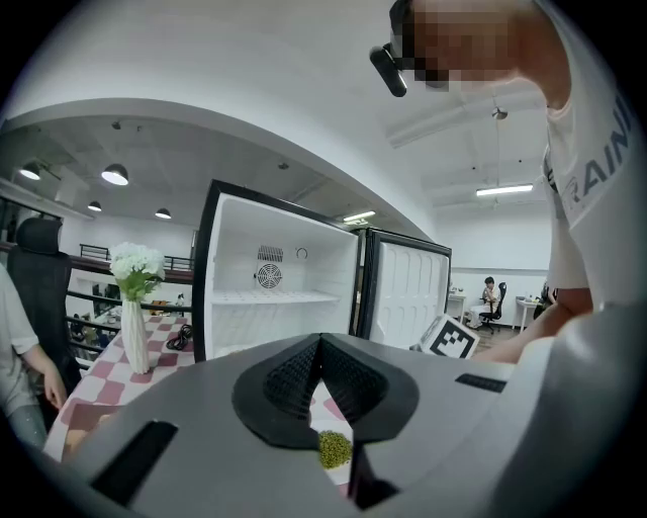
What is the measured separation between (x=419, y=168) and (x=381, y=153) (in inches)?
50.21

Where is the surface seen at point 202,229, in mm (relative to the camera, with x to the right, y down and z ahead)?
(-195, -50, 213)

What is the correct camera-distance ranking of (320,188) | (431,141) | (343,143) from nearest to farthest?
1. (343,143)
2. (431,141)
3. (320,188)

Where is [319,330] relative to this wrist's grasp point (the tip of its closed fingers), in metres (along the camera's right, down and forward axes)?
(-0.011, 0.206, 0.417)

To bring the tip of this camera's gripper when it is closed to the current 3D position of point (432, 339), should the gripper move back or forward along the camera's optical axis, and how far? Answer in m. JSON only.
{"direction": "forward", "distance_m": 0.052}

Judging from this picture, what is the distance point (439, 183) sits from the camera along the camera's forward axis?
2.882m

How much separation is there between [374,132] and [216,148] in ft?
8.801

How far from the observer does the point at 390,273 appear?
44.1 centimetres

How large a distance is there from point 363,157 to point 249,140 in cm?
142.8

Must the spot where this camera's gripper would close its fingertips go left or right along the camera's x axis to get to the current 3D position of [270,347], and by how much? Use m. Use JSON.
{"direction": "left", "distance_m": 0.039}

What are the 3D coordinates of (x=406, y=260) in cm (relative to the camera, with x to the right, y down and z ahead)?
(28.3, 0.4, 46.1)

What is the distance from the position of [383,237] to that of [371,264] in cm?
9.1

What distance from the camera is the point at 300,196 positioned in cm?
387.9

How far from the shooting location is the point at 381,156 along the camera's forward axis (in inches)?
81.50

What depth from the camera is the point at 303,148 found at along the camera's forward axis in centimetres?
122.4

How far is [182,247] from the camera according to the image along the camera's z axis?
3.922 meters

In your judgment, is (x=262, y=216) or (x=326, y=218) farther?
(x=326, y=218)

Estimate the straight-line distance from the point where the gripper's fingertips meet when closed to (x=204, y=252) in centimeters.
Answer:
23.5

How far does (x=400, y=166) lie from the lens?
247.5 centimetres

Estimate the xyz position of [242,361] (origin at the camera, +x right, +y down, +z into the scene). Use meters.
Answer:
(-0.040, 0.053, 0.065)

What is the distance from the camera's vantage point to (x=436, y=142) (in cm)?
189.0

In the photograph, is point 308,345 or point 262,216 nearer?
point 308,345

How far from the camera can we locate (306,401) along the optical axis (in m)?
0.080

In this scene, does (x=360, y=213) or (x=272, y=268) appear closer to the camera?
(x=272, y=268)

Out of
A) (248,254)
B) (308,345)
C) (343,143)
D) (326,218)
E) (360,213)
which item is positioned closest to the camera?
(308,345)

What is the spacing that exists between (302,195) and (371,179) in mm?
2335

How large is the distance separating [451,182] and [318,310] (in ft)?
14.007
